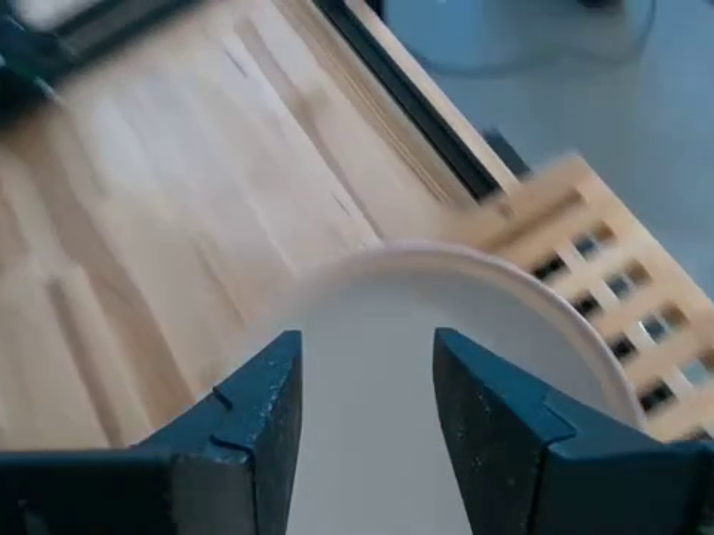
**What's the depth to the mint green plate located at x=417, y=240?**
I can't answer that: there isn't a mint green plate in the photo.

**Compared with the point at x=460, y=326, is the point at x=185, y=369 closer to the camera? True or false?**
false

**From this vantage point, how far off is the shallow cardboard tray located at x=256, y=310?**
I don't see a shallow cardboard tray.

**Depth estimate for the beige plate located at x=369, y=342, please.**
approx. 9.3 inches

